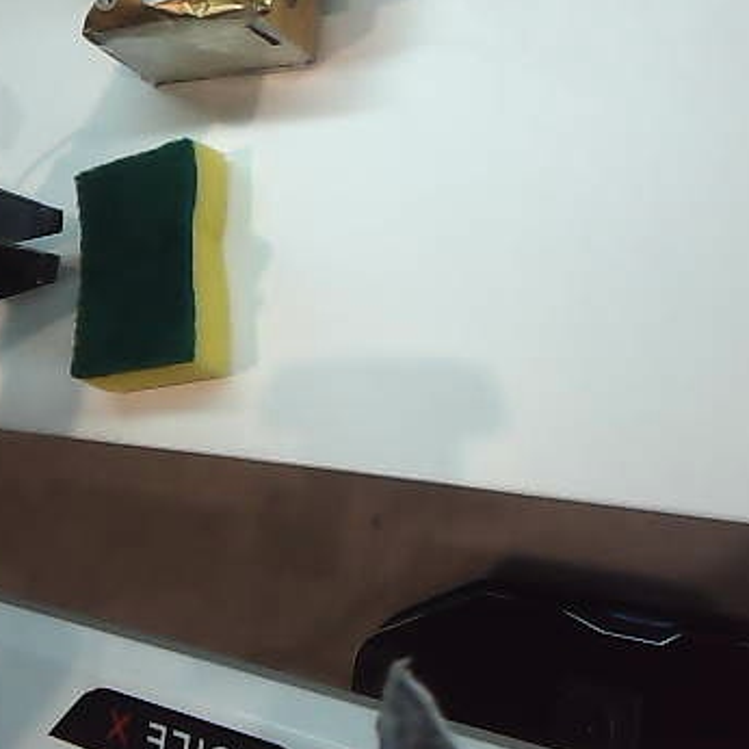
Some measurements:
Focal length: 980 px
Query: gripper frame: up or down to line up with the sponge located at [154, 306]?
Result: It's down.
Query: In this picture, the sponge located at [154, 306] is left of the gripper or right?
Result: Left.
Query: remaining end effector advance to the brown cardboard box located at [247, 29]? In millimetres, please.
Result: I'd say 352mm.
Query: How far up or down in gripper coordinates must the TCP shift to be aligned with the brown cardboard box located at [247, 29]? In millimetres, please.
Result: Go 37mm down.
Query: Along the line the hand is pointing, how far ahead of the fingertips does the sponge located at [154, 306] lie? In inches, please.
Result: Estimated 11.8in.
